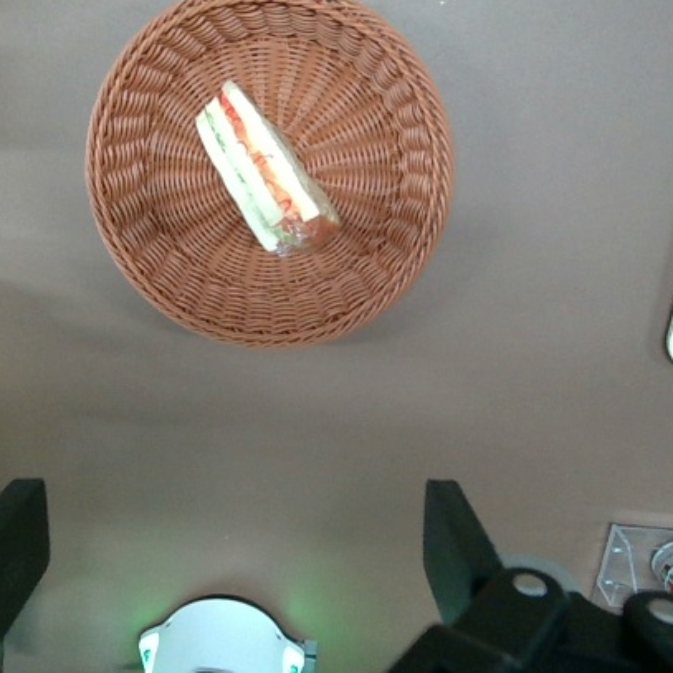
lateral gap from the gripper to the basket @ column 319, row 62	0.040 m to the right
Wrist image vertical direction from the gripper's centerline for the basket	up
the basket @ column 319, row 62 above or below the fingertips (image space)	above
